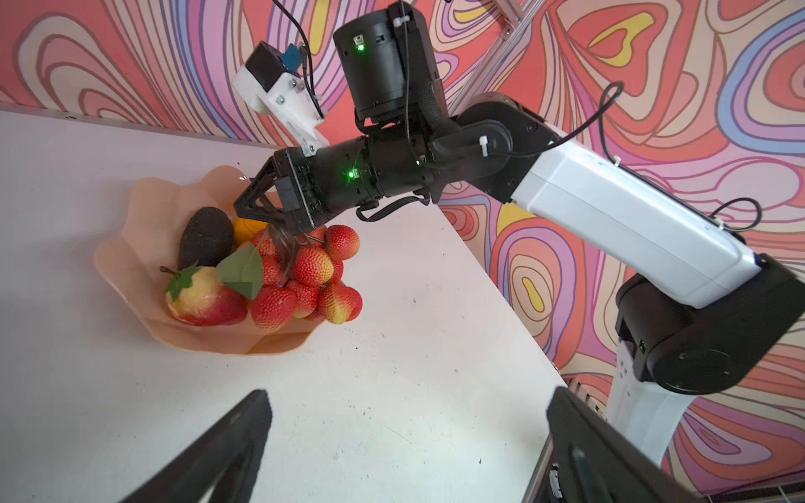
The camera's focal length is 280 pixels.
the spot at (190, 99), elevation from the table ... 1.5in
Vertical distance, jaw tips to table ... 10.6in
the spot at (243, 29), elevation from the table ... 6.4in
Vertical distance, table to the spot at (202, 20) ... 6.0in
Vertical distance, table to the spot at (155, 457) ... 0.0in
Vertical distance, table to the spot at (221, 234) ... 2.0in
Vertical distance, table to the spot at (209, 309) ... 2.3in
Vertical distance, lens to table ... 13.9in
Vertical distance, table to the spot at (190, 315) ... 2.1in
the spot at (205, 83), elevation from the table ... 2.7in
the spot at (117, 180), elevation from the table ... 0.0in
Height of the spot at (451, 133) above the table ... 11.8in
